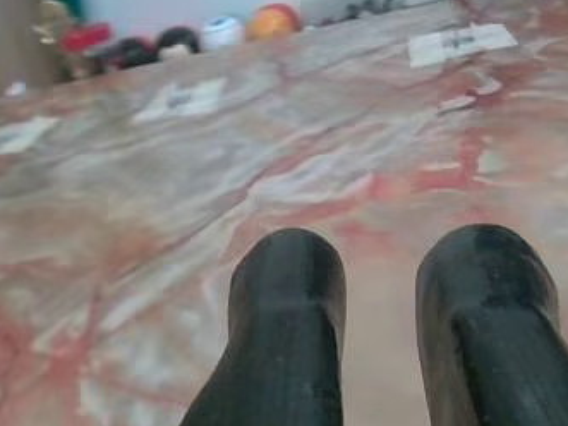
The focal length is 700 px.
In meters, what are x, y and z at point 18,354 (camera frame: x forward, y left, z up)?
(0.387, 0.145, -0.078)

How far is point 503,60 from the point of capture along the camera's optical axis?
59.4 cm

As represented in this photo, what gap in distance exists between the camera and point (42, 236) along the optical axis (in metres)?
0.527

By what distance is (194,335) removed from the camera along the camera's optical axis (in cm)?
35.4

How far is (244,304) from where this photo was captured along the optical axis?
9.1 centimetres

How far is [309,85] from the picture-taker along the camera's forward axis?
0.680 metres

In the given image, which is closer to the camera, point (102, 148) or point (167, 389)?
point (167, 389)

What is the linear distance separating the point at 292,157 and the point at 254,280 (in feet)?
1.424

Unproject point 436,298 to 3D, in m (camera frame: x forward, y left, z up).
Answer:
(0.090, -0.020, -0.011)

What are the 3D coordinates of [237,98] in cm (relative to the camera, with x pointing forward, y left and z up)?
(70.4, 4.6, 11.3)

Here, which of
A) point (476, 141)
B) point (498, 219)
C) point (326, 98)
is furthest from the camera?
point (326, 98)

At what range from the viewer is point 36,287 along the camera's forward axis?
0.453 metres

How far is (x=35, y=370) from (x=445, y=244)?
0.317 meters

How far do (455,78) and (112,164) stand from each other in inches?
12.18

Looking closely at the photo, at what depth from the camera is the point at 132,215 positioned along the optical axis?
512mm

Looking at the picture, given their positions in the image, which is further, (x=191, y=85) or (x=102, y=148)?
(x=191, y=85)

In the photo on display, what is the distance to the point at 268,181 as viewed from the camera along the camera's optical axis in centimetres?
50.0

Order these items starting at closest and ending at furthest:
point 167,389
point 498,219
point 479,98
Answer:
point 167,389 → point 498,219 → point 479,98

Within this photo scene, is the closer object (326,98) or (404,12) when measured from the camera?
(326,98)

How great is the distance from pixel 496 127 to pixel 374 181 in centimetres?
9.9

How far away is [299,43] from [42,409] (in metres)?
0.592

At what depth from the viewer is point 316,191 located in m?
0.464

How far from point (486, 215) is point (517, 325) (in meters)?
0.319
